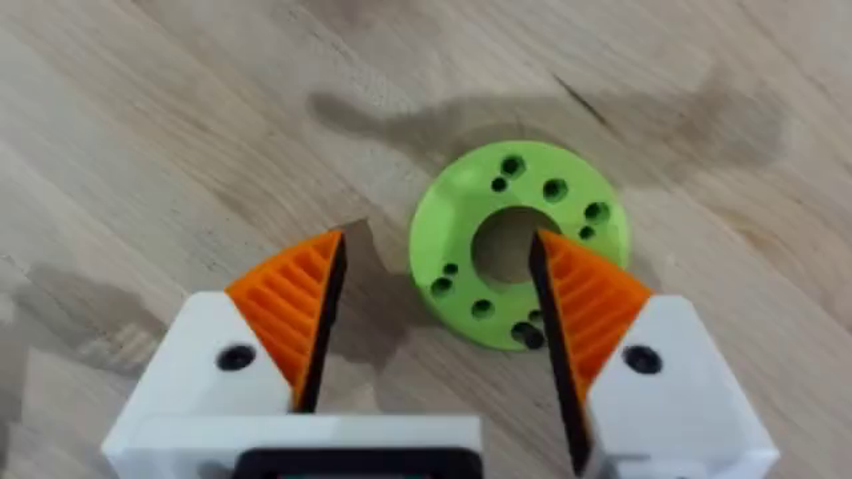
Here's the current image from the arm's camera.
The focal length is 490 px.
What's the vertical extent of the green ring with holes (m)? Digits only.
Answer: 0.021
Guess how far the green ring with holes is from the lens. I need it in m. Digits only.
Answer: 0.202
